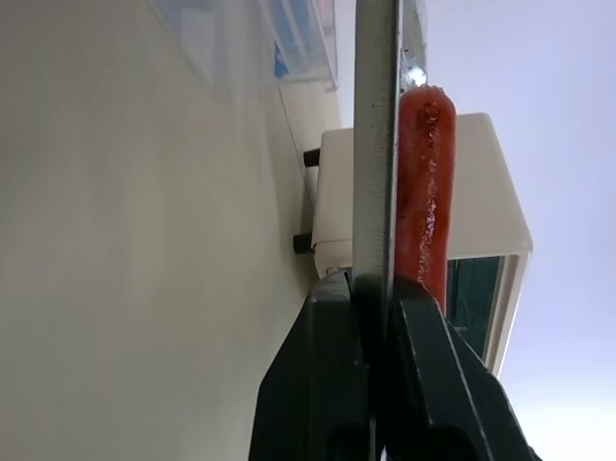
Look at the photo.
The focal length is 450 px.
I need the actual distance from the point at <302, 156> to the point at <340, 304>, not the on-screen one.
1: 12.8 inches
2: 6.4 inches
3: 25.6 inches
Answer: 1: 12.8 inches
At what distance from the camera does the point at <443, 154> appear?
1: 2.1 inches
2: 4.3 inches
3: 1.4 inches
4: 3.0 inches
Answer: 2: 4.3 inches
From the camera, how far is the point at <302, 156>?
1: 33.0 inches
2: 15.4 inches
Answer: 2: 15.4 inches
i need the depth for the point at <130, 257>
1: 5.7 inches
2: 3.6 inches
3: 2.2 inches
Answer: 1: 5.7 inches
please estimate depth for the point at <160, 203>
1: 15.2 inches
2: 9.9 inches
3: 23.3 inches
4: 6.4 inches
Answer: 4: 6.4 inches
